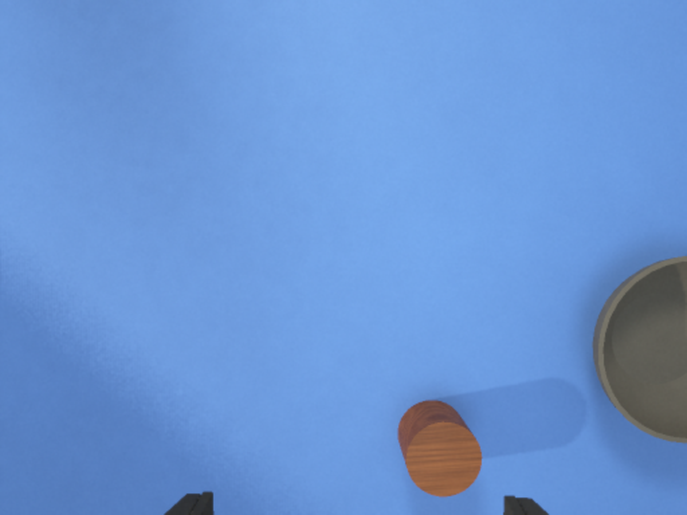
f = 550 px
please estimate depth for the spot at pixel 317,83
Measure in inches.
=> 13.5 in
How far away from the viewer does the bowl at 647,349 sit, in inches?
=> 13.8 in
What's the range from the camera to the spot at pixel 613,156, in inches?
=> 13.7 in
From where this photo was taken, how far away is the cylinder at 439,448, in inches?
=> 12.3 in
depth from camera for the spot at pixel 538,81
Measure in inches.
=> 13.6 in
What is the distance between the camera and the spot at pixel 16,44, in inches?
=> 13.3 in
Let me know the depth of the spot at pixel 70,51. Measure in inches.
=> 13.3 in
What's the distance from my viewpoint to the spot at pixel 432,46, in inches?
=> 13.5 in
